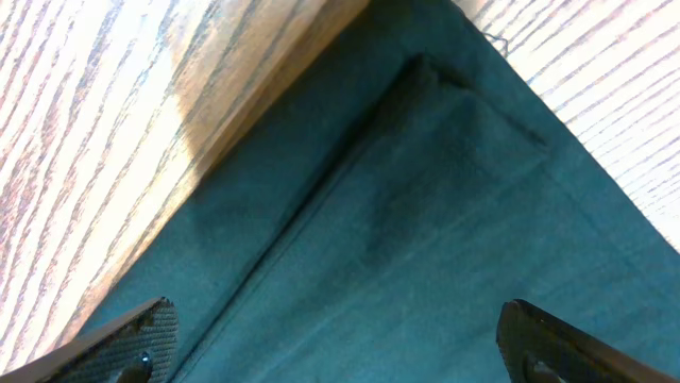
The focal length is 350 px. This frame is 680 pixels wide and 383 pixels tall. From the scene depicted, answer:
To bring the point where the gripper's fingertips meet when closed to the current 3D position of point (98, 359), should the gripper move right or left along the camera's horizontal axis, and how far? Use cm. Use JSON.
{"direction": "left", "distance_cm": 4.6}

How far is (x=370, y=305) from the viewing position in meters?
0.191

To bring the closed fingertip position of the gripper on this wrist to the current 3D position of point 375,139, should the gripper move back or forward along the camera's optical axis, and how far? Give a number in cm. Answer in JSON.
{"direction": "forward", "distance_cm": 4.7}

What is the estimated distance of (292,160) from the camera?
0.146 metres

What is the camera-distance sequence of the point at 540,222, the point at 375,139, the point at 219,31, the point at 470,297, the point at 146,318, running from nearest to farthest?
the point at 146,318
the point at 219,31
the point at 375,139
the point at 540,222
the point at 470,297

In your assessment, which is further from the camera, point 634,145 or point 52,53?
point 634,145

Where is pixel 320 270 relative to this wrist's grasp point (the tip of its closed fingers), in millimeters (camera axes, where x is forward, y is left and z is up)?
(83, 8, -7)

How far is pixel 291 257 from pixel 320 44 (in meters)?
0.101

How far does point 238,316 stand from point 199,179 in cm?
8.8

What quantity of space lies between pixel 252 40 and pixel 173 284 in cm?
13.1

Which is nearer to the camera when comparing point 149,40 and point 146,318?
point 146,318

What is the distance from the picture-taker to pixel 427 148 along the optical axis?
0.144 metres

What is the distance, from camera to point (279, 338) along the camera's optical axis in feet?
0.671

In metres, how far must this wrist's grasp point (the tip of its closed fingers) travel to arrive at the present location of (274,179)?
0.073

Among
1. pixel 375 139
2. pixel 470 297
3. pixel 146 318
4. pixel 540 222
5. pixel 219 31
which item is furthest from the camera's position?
pixel 470 297

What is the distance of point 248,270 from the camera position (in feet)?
0.580

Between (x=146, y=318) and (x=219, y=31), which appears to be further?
(x=219, y=31)

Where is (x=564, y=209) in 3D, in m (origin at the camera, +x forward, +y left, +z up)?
(0.160, -0.107, -0.009)

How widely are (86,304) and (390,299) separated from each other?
168 mm

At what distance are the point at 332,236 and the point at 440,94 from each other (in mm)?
80

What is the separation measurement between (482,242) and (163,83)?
0.158 meters

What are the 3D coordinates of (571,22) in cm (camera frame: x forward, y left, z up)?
(12.0, -8.3, 5.9)

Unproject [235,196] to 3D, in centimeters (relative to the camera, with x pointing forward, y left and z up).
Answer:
(15.4, 4.6, -0.3)

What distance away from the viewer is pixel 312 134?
14.0 centimetres

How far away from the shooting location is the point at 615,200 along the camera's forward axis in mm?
158

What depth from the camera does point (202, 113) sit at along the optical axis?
0.445 ft

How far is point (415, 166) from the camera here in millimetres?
148
